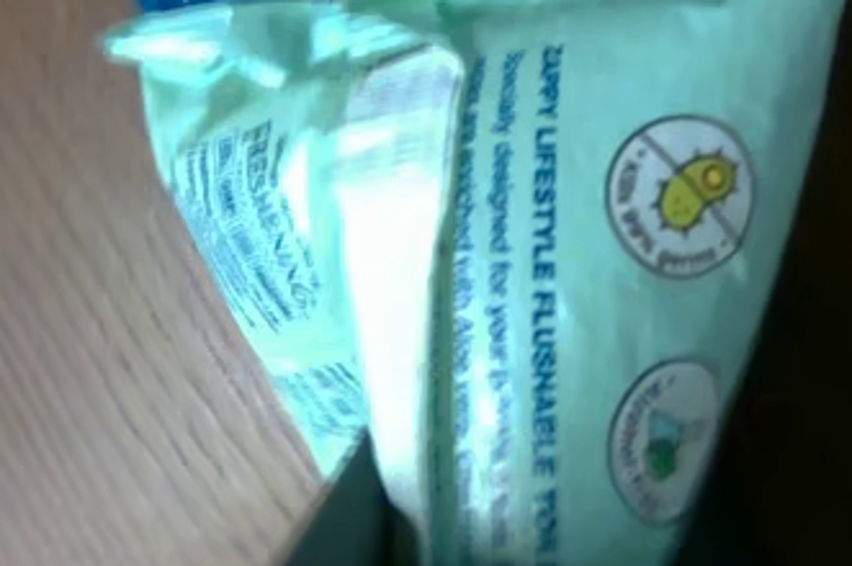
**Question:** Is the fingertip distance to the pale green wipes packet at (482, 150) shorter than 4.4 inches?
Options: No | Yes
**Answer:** Yes

